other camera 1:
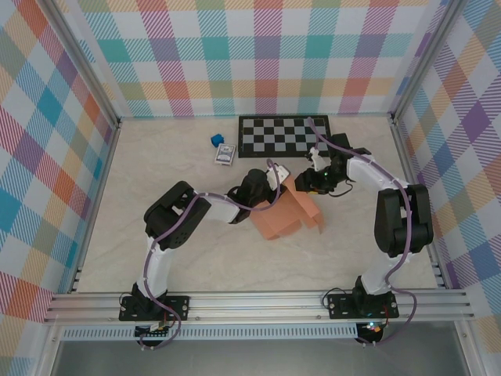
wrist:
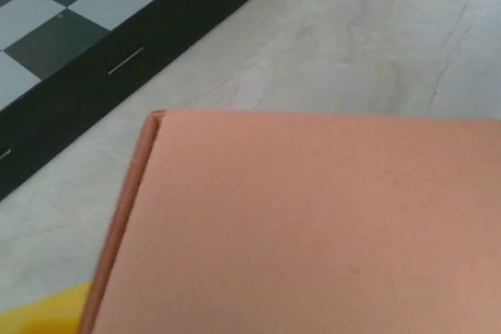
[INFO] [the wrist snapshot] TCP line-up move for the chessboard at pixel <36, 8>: left by 97 millimetres; up by 30 millimetres
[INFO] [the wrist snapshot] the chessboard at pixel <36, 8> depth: 230 millimetres
